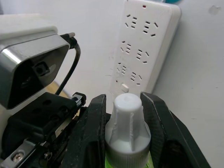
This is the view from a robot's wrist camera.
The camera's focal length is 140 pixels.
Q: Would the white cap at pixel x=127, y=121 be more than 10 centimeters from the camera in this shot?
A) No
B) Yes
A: A
